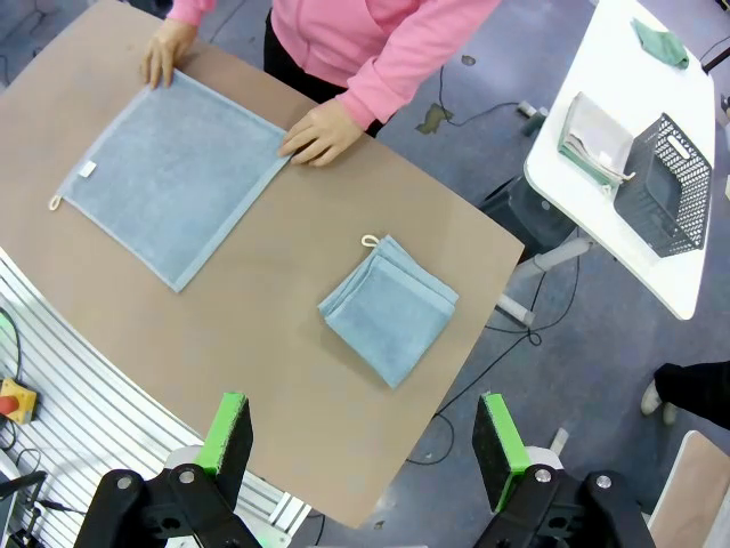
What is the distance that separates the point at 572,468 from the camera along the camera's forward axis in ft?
5.202

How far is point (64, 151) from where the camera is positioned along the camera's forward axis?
63.7 centimetres

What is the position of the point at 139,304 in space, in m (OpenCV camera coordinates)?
(-0.377, 0.036, 0.615)

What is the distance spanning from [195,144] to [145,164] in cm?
10.2

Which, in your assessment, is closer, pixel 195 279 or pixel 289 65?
pixel 195 279

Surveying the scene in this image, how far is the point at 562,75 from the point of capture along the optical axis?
2.044 meters

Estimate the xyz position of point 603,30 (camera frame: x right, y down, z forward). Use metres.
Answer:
(0.750, -0.797, 0.976)

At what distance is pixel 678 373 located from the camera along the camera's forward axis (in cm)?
152.2

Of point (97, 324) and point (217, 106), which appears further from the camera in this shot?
point (217, 106)

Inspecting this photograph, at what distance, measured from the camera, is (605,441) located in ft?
5.370

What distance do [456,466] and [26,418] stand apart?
4.870ft

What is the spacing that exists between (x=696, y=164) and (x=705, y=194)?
115mm

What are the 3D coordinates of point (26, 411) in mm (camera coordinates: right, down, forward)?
(-700, 265, 610)

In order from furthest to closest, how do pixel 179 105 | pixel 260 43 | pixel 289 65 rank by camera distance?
pixel 260 43
pixel 289 65
pixel 179 105

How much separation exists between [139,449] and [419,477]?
44.81 inches

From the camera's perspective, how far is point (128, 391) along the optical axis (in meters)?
0.706

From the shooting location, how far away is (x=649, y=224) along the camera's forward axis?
0.765 m

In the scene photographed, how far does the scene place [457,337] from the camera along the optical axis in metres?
0.695

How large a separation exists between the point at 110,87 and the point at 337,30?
48.7 centimetres

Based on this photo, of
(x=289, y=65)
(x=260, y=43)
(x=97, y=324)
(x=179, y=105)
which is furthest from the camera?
(x=260, y=43)

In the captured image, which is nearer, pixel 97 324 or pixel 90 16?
pixel 97 324

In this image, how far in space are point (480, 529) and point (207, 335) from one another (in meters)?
1.484

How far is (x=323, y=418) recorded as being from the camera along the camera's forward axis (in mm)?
631
